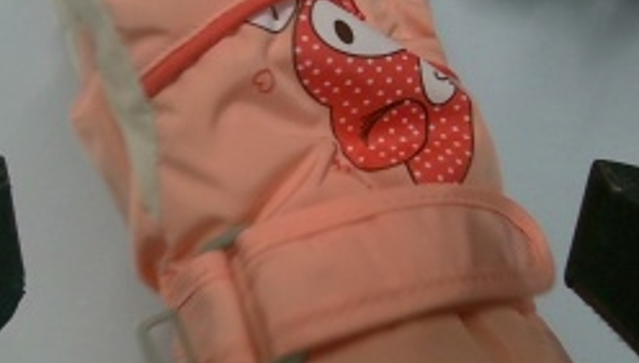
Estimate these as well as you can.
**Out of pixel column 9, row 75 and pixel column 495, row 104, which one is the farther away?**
pixel column 495, row 104

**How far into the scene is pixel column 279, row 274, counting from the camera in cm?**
10.1

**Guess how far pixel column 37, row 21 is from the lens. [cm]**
19.8

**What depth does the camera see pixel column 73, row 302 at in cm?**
16.7

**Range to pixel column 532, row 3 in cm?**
24.3

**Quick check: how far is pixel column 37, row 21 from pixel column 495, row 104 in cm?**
17.6

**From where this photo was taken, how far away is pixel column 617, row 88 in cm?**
23.5

